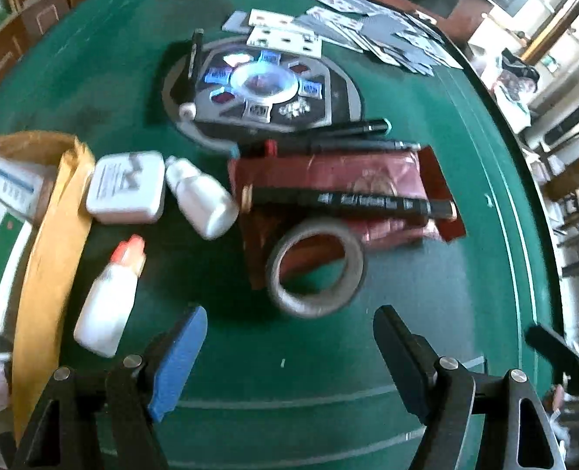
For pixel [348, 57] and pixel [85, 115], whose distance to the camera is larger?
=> pixel [348, 57]
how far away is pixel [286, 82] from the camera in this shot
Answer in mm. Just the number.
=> 228
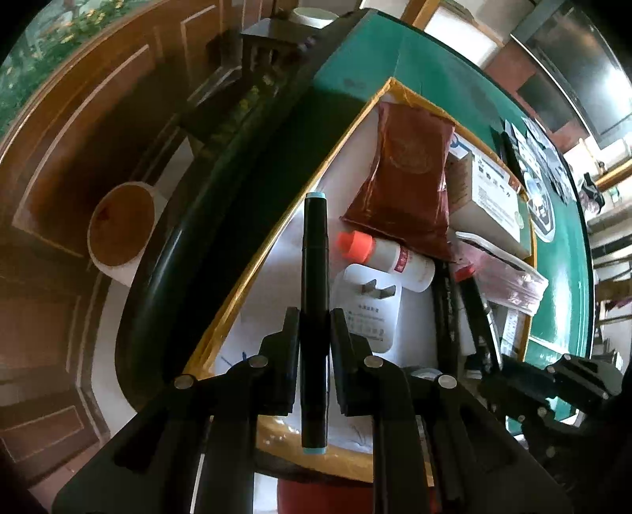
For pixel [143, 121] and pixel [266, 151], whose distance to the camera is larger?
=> pixel [143, 121]
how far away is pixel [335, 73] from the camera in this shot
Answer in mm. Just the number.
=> 235
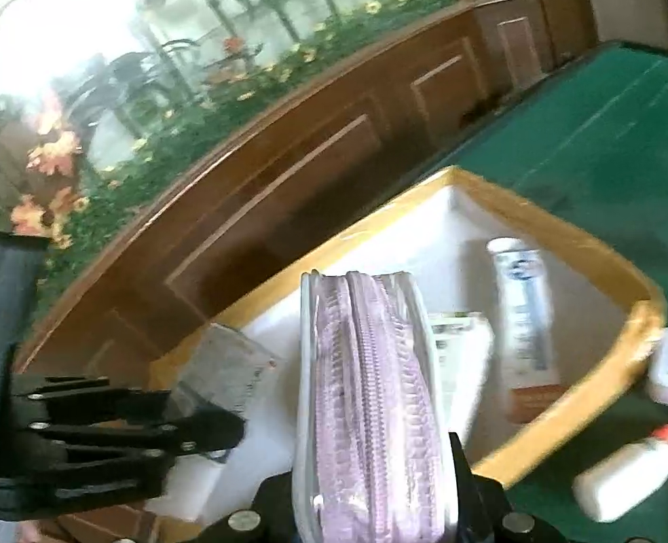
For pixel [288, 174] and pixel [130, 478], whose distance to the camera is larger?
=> pixel [288, 174]
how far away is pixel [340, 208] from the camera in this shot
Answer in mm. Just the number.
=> 1177
